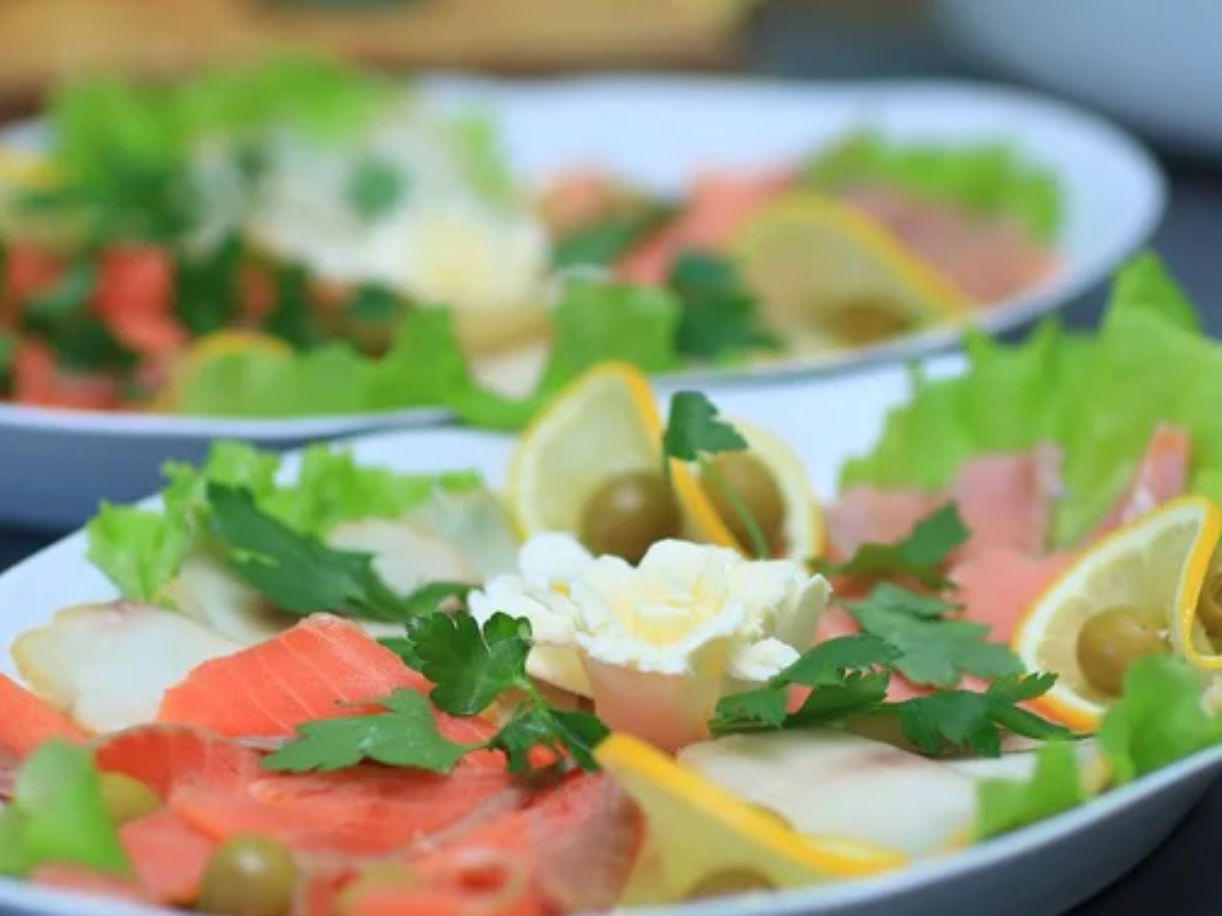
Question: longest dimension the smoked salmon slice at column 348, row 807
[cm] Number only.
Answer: 6.7

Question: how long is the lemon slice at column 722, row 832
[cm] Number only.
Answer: 5.9

